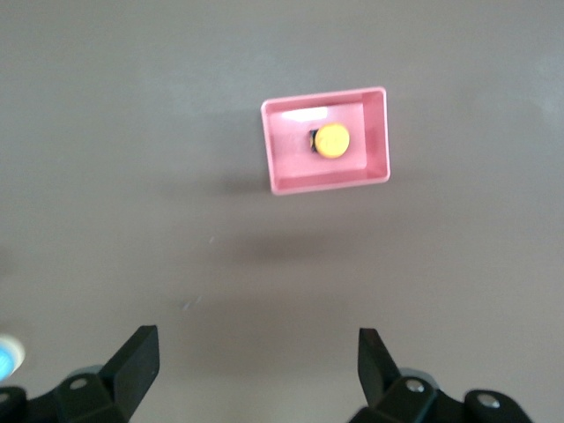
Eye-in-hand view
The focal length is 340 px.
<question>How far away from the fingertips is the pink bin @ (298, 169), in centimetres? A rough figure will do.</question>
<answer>33 cm.</answer>
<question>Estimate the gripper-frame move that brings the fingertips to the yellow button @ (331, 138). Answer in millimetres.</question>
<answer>67 mm right, then 117 mm up, then 237 mm forward.</answer>
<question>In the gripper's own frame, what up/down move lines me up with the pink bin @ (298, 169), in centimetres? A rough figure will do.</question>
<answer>8 cm up.</answer>
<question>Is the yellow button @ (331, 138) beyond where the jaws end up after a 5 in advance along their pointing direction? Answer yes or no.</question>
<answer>Yes.</answer>
